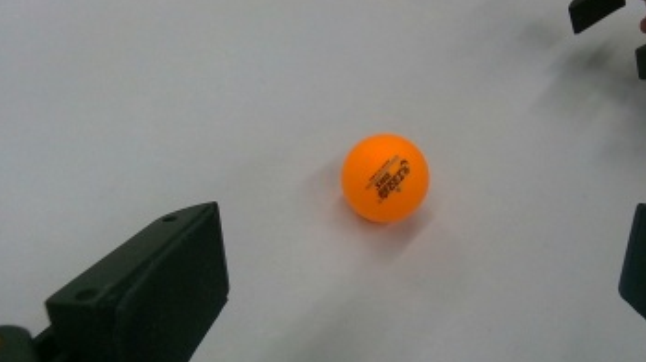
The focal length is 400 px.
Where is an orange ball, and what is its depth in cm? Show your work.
Location: (384, 168)
Opposite edges: (384, 133), (384, 222)
Size in the image = 222 − 133 = 89 px
Real size ≈ 3.9 cm
Depth = focal length × real size ÷ size in the image = 400 × 3.9 ÷ 89 = 17.5 cm
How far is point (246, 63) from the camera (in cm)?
24.3
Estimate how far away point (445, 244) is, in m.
0.195
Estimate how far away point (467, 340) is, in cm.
16.9
